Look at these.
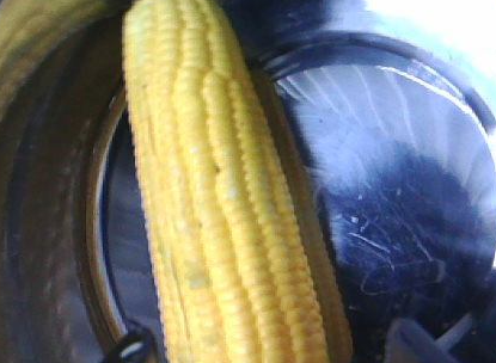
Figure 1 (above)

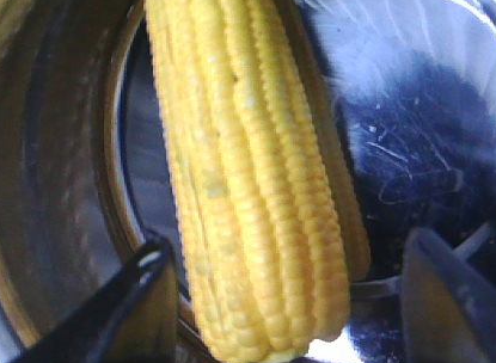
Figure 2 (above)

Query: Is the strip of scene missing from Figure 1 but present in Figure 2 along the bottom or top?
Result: bottom
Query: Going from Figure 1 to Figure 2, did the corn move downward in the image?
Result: no
